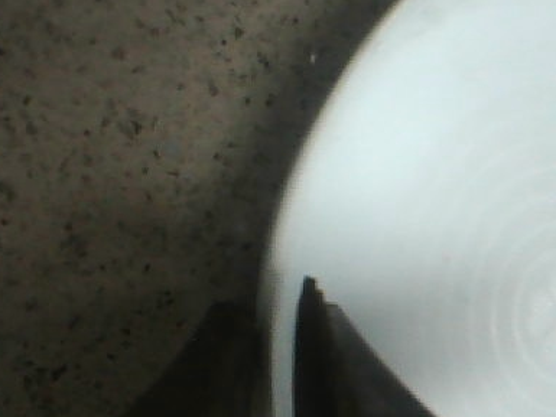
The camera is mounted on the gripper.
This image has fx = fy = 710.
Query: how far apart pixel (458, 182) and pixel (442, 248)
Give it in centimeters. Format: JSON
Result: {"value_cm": 1.6}
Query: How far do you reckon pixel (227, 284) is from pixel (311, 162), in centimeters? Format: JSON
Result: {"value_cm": 3.1}
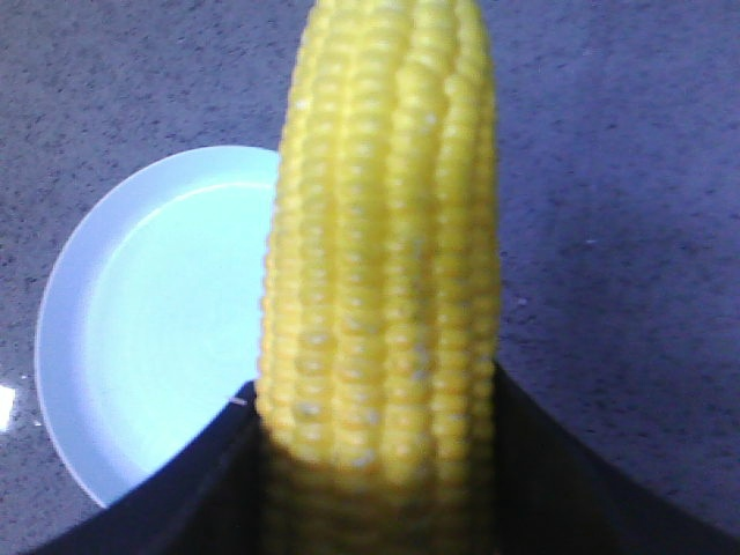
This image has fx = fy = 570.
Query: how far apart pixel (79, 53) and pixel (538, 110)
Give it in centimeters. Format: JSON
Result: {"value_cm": 27.3}
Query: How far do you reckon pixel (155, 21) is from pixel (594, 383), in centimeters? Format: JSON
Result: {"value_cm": 31.3}
